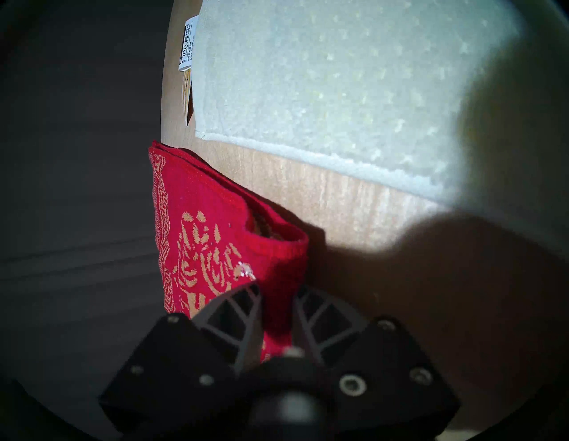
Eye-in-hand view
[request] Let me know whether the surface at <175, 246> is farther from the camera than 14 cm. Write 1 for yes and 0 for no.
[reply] 1
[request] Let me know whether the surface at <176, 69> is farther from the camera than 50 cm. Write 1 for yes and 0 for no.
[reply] 0
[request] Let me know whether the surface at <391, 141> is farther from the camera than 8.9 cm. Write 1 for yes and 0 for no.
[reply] 0
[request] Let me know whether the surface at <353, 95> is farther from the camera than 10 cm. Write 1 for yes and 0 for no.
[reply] 0
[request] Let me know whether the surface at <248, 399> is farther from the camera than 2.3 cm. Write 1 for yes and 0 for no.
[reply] 1
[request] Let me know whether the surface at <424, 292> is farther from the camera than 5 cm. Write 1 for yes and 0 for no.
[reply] 1
